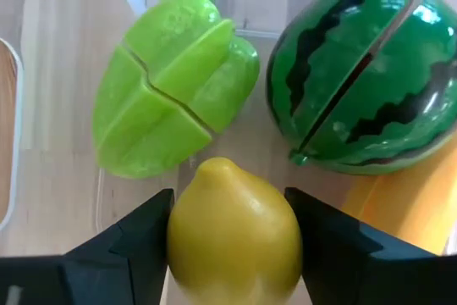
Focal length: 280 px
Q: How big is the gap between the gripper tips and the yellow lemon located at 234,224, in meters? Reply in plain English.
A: Straight-line range from the fingertips to the yellow lemon located at 234,224: 0.034 metres.
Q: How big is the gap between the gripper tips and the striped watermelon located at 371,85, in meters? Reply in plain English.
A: Straight-line range from the fingertips to the striped watermelon located at 371,85: 0.062 metres.
